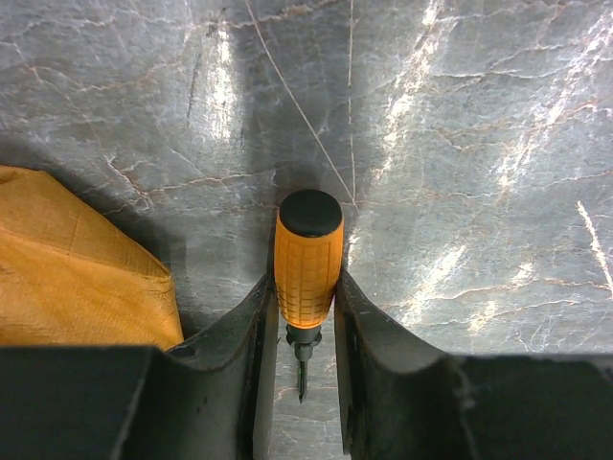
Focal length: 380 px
From this vantage point, how far off is the surface at (365, 69)? Reply in plain English.
Estimated at 3.7 inches.

How far does the camera sit from the surface at (292, 192)? Reply in plain English.
4.7 inches from the camera.

depth from camera for the surface at (407, 248)
Reply in plain English.
I'd estimate 5.5 inches.

